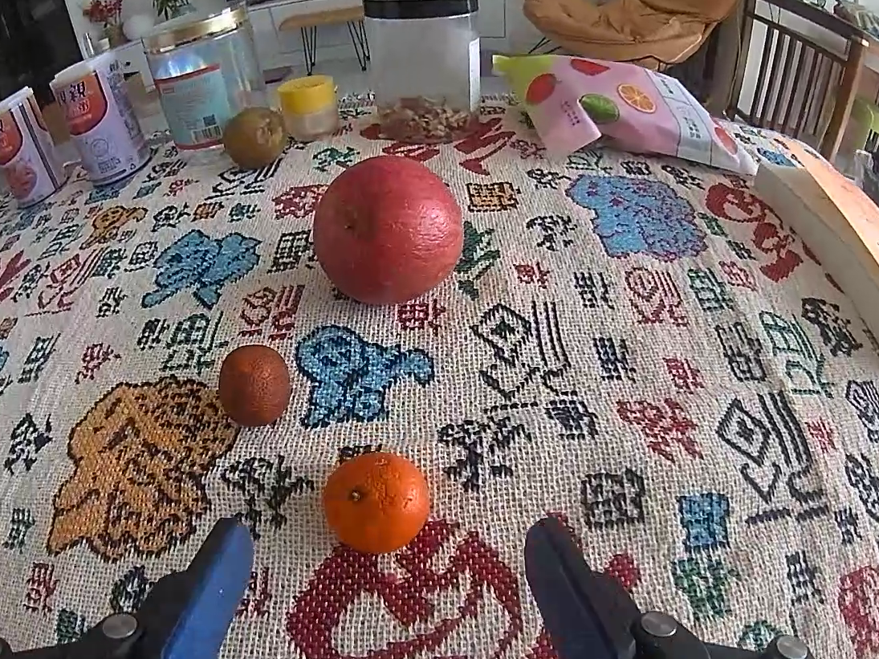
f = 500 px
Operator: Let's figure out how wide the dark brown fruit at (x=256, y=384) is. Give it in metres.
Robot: I'd put it at 0.030 m.
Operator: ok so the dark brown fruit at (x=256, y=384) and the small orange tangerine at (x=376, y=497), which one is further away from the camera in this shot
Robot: The dark brown fruit is more distant.
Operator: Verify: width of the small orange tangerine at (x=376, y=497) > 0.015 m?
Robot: yes
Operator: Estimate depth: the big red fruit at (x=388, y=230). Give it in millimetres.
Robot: Roughly 189 mm.
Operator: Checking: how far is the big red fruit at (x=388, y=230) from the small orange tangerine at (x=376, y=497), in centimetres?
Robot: The distance is about 10.5 cm.
